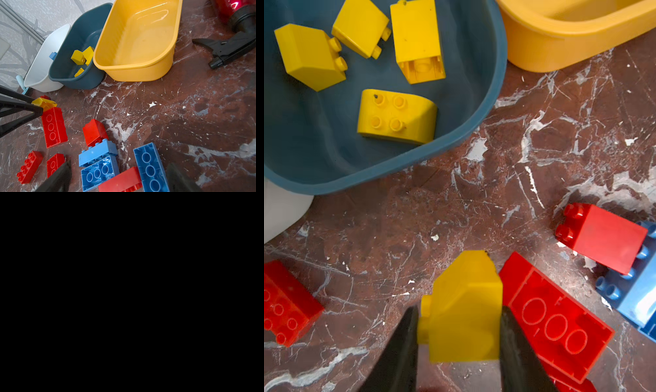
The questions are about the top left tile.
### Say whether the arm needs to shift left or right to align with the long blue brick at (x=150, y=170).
Confirmed: right.

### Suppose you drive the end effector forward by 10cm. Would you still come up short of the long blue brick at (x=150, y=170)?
No.

